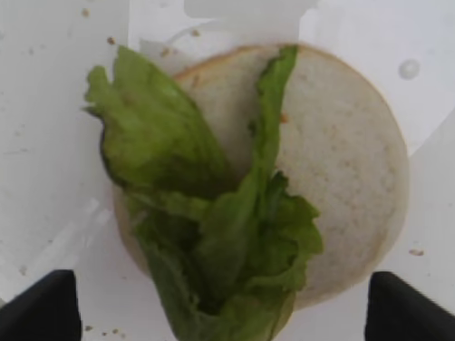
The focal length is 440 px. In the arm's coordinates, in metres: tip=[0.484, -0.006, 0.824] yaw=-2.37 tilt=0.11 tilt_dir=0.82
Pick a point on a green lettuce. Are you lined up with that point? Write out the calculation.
Green lettuce: at (204, 225)
Going straight down, the gripper lands at: (225, 293)
Gap right in the image: about -0.007 m
Gap up in the image: about 0.020 m
Image right, in the arm's axes = (cos(yaw), sin(yaw)) = (cos(-2.37), sin(-2.37)) = (-0.717, -0.697)
Image up, in the arm's axes = (-sin(yaw), cos(yaw)) = (0.697, -0.717)
Move = gap right * image right + gap up * image up = -0.007 * (-0.717, -0.697) + 0.020 * (0.697, -0.717) = (0.019, -0.009) m
Target = tip + move = (0.484, -0.006) + (0.019, -0.009) = (0.503, -0.015) m
Distance to move = sqrt(0.019^2 + (-0.009)^2) = 0.021 m
Lined up (within 0.02 m)? 0.021 >= 0.02, so no
